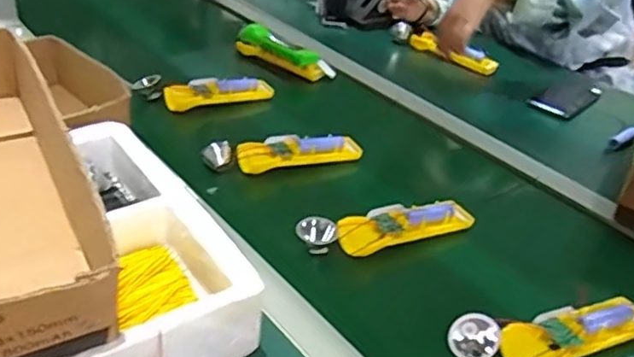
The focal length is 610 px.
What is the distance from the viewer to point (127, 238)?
574 mm

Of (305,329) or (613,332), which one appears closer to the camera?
(305,329)

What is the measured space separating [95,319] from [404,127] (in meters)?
0.753

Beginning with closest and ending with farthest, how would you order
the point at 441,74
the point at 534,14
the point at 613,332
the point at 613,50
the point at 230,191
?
the point at 613,332 → the point at 230,191 → the point at 534,14 → the point at 441,74 → the point at 613,50

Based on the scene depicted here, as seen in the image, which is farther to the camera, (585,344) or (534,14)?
(534,14)

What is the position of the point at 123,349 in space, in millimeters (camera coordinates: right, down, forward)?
(-140, 124, 431)

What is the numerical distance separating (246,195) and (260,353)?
0.962 ft

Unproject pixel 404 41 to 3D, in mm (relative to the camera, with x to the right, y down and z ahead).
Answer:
(164, -260, 1182)

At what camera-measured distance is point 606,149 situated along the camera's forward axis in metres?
0.927

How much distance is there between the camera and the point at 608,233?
78.4 centimetres

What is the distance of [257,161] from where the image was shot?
30.25 inches

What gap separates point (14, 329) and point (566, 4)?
878mm

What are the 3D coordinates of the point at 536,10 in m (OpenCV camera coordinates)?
(0.327, -0.250, 0.943)

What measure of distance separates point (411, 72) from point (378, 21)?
12.3cm

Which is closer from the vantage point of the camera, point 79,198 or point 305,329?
point 79,198

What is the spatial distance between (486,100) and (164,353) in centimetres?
84.5

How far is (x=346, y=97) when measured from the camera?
105.2 cm

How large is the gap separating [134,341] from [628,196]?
0.587 meters

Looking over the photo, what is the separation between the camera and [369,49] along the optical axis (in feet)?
4.017

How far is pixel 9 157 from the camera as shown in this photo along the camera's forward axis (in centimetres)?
60.3

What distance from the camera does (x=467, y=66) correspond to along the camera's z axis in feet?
3.673

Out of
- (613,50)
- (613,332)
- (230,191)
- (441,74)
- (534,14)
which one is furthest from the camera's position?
(613,50)

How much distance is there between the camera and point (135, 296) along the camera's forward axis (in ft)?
1.685
